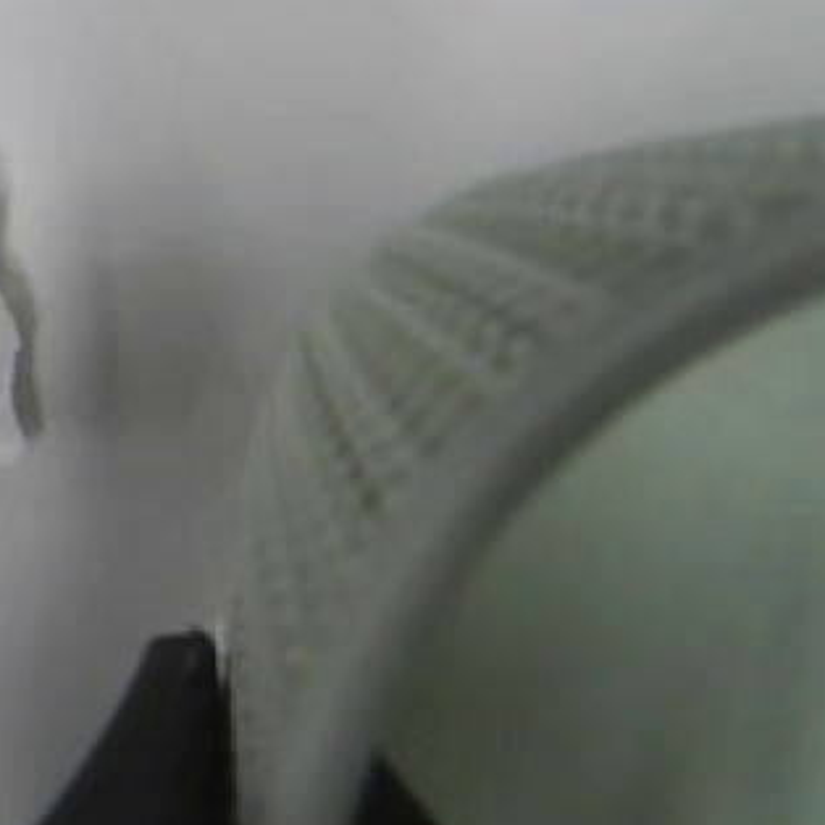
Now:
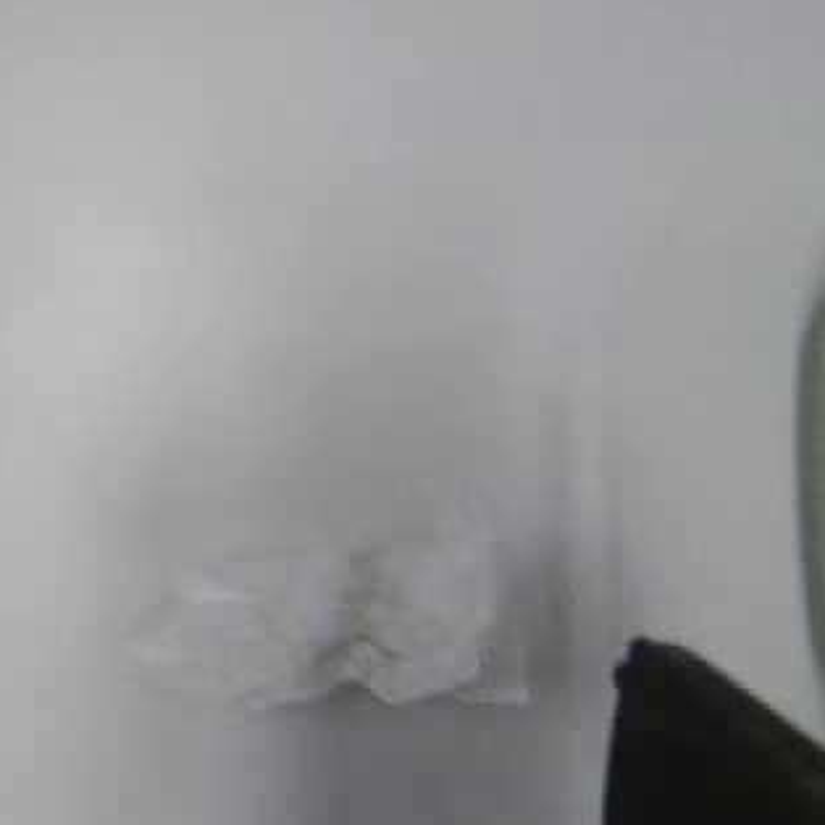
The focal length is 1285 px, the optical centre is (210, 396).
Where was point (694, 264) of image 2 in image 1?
out of view
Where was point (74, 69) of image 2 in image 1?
out of view
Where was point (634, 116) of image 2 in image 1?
out of view
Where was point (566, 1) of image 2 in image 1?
out of view
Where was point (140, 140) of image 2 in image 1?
out of view
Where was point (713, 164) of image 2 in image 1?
out of view
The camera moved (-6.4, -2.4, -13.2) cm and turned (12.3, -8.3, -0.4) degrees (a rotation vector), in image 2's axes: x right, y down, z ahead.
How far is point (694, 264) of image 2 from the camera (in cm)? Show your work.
In image 1: out of view, so can't triangulate
Depth ~ 33.8 cm
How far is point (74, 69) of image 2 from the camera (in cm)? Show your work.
In image 1: out of view, so can't triangulate
Depth ~ 33.8 cm
